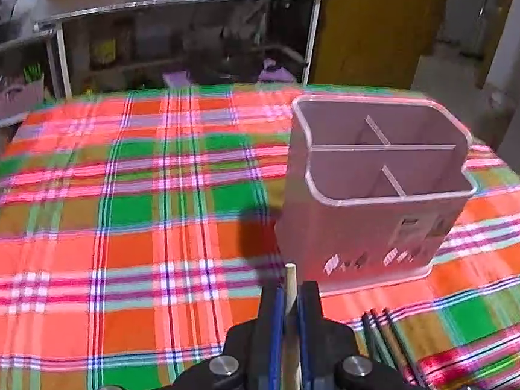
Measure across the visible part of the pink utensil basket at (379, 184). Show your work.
Real span ≈ 17.2 cm
Edge pixels: (372, 286), (379, 99)
Span in pixels = sqrt((379 - 372)^2 + (286 - 99)^2) = 187 px
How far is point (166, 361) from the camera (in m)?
0.252
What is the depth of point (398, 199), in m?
0.263
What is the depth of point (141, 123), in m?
0.499
